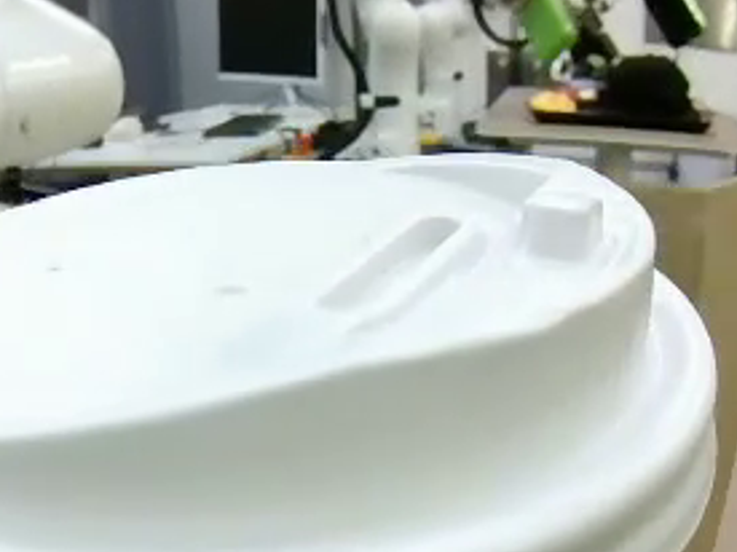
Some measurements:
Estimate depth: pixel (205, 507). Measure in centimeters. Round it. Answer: about 6 centimeters
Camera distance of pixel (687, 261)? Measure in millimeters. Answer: about 152 millimeters
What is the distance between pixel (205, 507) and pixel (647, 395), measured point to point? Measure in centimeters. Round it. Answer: about 4 centimeters
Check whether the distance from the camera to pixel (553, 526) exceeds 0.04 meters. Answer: yes
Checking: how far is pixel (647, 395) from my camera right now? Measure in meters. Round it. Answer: about 0.08 meters
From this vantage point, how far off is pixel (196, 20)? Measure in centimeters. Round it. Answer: about 620 centimeters
